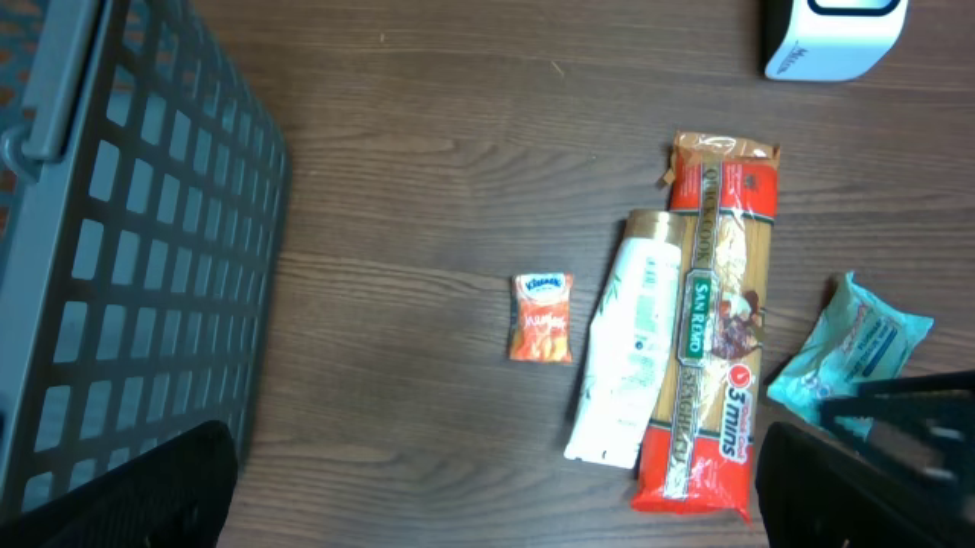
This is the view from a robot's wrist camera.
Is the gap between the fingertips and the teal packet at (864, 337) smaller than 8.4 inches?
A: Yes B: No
B: No
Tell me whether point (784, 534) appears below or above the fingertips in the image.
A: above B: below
B: below
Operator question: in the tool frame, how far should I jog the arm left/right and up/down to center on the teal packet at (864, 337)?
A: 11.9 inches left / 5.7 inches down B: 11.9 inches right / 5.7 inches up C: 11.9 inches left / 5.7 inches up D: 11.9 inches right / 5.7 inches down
D: 11.9 inches right / 5.7 inches down
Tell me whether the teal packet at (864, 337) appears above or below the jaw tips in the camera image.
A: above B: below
A: above
